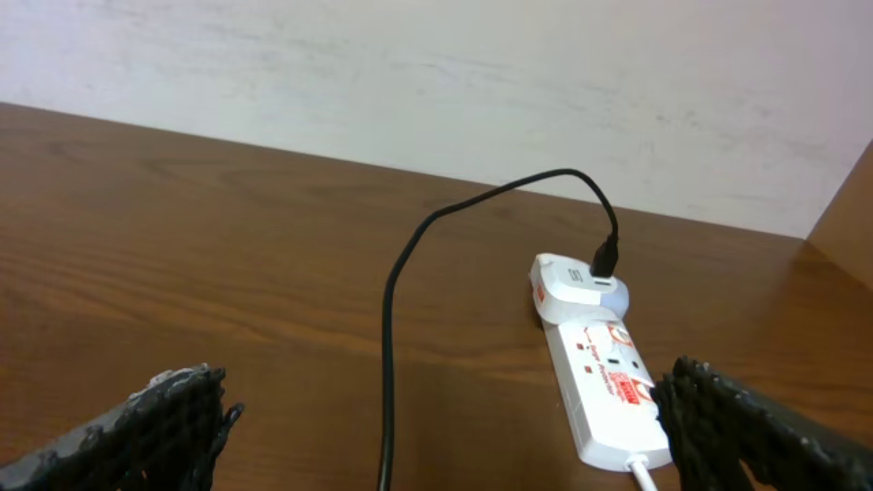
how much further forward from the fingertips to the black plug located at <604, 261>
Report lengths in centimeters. 23.5 cm along the approach axis.
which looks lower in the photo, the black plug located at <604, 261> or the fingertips The fingertips are lower in the photo.
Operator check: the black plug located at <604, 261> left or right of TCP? Right, judging by the image.
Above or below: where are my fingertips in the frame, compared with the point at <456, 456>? In the frame, the fingertips are above the point at <456, 456>.
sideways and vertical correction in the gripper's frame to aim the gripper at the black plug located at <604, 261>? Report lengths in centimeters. The gripper should go 13.2 cm right and 8.4 cm down.
